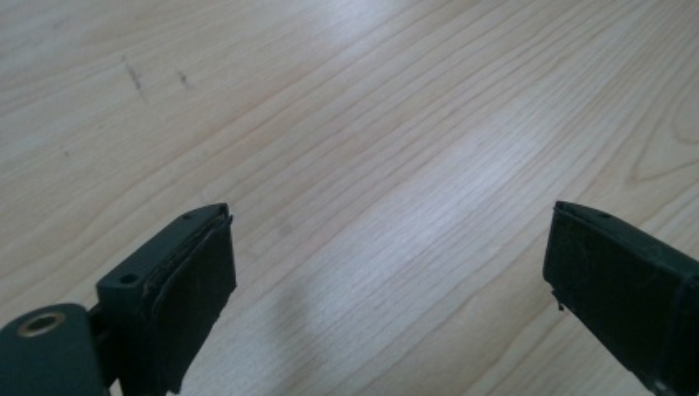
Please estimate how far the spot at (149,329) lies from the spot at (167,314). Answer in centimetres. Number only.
0.5
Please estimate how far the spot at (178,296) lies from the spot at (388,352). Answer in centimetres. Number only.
7.4
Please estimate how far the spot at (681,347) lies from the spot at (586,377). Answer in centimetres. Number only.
6.0
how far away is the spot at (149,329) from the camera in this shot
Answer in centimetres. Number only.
6.1
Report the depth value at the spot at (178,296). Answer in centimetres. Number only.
7.0
